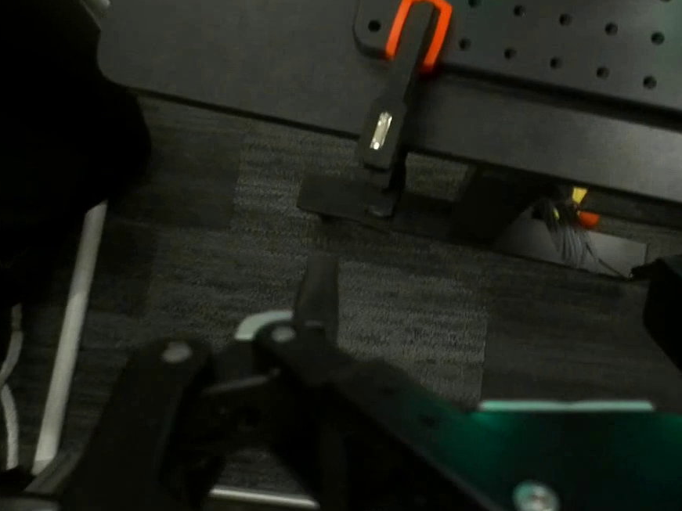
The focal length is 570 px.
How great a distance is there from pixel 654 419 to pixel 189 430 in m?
0.07

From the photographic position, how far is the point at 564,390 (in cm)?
109.6

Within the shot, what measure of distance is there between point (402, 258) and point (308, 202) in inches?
8.83

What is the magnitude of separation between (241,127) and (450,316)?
1.991ft

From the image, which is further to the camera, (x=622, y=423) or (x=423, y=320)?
(x=423, y=320)

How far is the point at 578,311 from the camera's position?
112.9cm

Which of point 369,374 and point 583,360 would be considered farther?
point 583,360

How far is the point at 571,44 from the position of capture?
28.5 centimetres

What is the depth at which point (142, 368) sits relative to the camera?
0.10 meters

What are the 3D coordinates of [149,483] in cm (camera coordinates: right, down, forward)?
(-2.5, 3.0, 8.0)

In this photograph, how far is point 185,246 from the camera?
48.60 inches

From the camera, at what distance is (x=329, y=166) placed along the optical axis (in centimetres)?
123.3

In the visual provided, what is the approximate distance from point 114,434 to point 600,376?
1.17 meters

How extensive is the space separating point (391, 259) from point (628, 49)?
0.91 m

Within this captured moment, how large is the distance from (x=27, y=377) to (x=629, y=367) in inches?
47.56

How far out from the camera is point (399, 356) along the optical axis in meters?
1.14

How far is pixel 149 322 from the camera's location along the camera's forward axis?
1212 mm

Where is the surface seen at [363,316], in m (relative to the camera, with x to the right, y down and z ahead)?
(0.047, 0.124, 1.166)

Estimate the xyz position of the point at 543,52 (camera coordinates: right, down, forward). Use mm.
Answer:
(104, -105, 287)

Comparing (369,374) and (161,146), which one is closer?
(369,374)

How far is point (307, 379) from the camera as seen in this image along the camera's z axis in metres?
0.10
